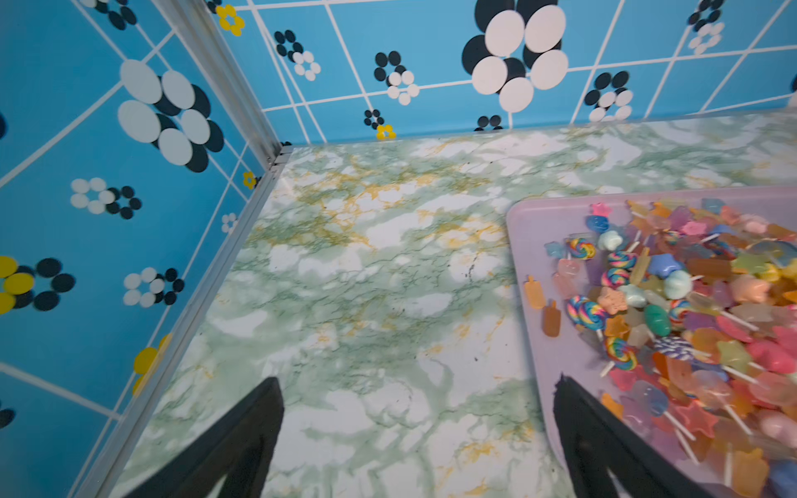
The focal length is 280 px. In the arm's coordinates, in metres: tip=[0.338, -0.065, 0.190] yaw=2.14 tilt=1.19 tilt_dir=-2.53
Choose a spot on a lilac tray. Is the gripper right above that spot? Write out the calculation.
Lilac tray: pixel (541, 220)
Where the gripper would land: (436, 452)
Offset right in the picture ≈ 0.147 m
Offset up in the picture ≈ 0.221 m
Picture right, in the arm's axes = (cos(yaw), sin(yaw)) = (cos(2.14), sin(2.14)) = (-0.539, 0.842)
Picture up, in the arm's axes = (-sin(yaw), cos(yaw)) = (-0.842, -0.539)
Move = offset right · picture right + offset up · picture up = 0.147 · (-0.539, 0.842) + 0.221 · (-0.842, -0.539) = (-0.265, 0.005) m
Target = tip + move = (0.338, -0.065) + (-0.265, 0.005) = (0.073, -0.060) m
Distance to move = √((-0.265)² + 0.005²) = 0.265 m
Lined up (within 0.02 m)? 0.265 ≥ 0.02, so no
